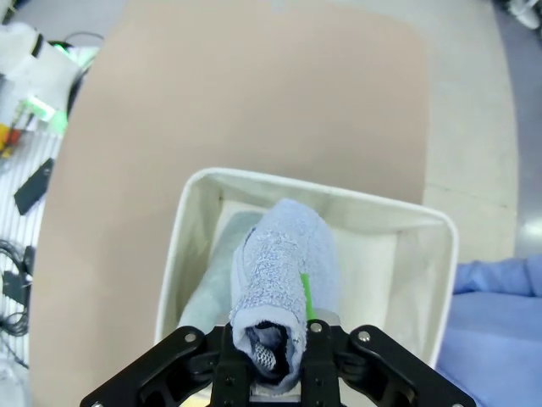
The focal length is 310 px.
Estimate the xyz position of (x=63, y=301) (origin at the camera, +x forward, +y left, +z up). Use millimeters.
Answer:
(400, 337, -147)

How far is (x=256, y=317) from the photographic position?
3.63 inches

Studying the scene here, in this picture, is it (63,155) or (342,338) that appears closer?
(342,338)

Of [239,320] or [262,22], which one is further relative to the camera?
[262,22]

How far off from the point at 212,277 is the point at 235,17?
0.438 meters

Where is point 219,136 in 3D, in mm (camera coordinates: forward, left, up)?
(433, 76, 107)

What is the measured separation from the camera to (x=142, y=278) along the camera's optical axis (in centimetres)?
40.6

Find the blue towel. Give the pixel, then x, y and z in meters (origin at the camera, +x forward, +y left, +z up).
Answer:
(284,255), at (0.131, -0.005, -0.019)

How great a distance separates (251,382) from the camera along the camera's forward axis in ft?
0.273

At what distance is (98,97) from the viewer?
1.457 feet

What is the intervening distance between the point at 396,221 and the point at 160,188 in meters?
0.319

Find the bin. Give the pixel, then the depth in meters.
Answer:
[179, 246], 0.282 meters

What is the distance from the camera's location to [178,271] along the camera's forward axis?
28.8 cm

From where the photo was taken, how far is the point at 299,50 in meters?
0.455

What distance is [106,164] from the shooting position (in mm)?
428

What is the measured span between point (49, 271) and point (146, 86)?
0.347 metres

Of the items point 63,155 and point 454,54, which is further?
point 454,54

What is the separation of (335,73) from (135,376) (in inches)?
18.87

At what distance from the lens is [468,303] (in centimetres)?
41.6
